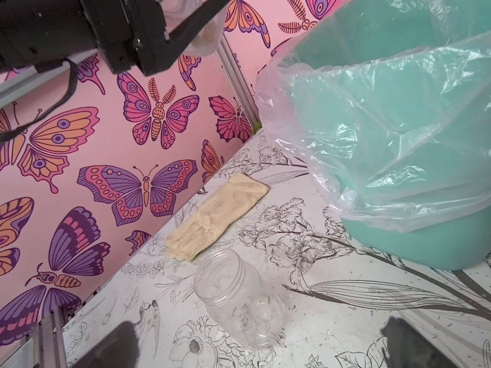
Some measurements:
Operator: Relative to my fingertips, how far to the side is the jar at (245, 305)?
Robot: Looks like 1.9 cm to the left.
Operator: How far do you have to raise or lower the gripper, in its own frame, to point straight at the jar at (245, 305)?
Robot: Shift 15.2 cm down.
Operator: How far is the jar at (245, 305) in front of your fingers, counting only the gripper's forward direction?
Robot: Roughly 14.3 cm ahead of the tips.
